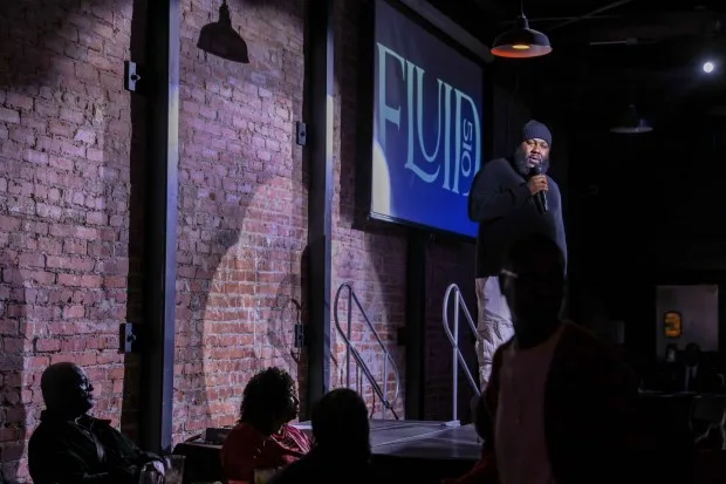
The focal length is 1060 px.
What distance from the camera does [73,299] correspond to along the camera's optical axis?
16.3ft

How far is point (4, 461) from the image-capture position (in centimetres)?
459

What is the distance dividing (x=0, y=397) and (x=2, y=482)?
62 cm

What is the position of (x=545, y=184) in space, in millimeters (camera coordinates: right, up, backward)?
(877, 276, -5105)

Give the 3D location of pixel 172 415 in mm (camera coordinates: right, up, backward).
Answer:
(-997, -908, -5559)

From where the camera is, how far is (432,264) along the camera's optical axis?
28.2 ft

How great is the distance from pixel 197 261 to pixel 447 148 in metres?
3.43

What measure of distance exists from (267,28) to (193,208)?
1.44 meters

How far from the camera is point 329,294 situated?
22.9 ft

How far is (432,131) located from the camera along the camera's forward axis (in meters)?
8.41

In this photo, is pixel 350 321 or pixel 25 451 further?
pixel 350 321

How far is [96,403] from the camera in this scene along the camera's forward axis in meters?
5.16

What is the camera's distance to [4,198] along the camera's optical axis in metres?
4.60

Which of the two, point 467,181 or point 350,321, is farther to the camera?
point 467,181

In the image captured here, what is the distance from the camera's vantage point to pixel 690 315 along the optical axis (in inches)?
645

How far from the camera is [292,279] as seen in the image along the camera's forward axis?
680 cm

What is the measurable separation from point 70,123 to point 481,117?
527 cm

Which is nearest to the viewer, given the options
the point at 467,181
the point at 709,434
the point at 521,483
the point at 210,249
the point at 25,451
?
the point at 521,483

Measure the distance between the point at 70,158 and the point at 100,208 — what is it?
0.97 ft

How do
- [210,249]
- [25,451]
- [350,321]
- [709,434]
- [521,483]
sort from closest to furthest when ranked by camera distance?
[521,483]
[709,434]
[25,451]
[210,249]
[350,321]

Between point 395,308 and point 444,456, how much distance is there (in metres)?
3.45

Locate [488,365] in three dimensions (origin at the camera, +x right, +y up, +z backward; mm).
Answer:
(628, -613, -5289)

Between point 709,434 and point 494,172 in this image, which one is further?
point 494,172
